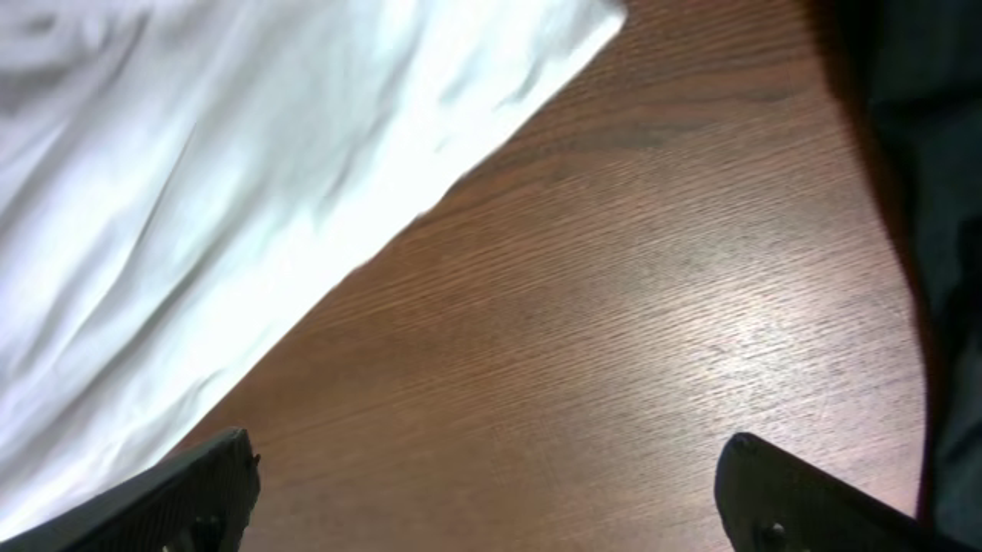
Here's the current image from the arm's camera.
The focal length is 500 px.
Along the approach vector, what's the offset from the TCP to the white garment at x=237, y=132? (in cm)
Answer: Approx. 13.1 cm
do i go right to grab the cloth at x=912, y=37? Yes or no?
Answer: Yes
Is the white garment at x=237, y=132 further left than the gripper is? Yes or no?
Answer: Yes
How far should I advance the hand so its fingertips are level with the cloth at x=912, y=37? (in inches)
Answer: Approx. 5.1 in
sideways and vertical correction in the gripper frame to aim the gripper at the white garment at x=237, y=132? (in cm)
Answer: 10.0 cm to the left and 4.1 cm up
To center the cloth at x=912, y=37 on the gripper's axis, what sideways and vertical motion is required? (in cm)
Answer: 15.5 cm to the right and 7.5 cm up
